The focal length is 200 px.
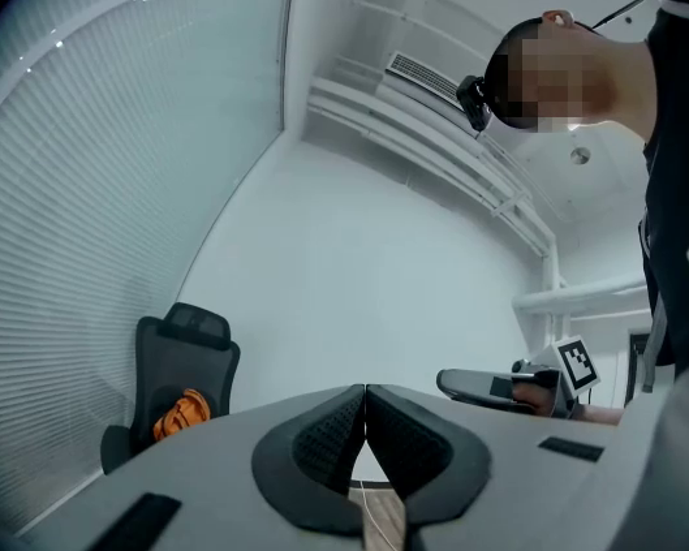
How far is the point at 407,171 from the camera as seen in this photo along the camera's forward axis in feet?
6.173

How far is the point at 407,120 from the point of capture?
4.267 ft

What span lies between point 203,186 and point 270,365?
42.11 inches

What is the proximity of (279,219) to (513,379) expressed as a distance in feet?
5.062

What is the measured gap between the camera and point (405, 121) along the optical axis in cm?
131.1

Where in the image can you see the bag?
(181, 414)

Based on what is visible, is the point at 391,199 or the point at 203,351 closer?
the point at 203,351

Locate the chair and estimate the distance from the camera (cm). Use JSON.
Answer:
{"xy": [186, 347], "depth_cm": 78.0}

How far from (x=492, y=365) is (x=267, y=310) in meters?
2.026

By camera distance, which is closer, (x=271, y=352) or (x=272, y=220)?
(x=271, y=352)

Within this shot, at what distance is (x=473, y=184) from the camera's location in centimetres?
154.6

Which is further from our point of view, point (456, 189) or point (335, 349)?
point (456, 189)

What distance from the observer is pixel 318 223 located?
1493mm

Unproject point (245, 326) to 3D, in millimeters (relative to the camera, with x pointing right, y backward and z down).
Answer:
(-634, -1173, 316)

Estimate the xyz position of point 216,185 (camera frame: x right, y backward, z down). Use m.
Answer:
(-0.704, -0.951, -0.496)

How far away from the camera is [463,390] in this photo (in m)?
0.163

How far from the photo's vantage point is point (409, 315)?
4.683 feet

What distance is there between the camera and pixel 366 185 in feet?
5.588

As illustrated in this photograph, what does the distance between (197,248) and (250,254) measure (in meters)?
0.369
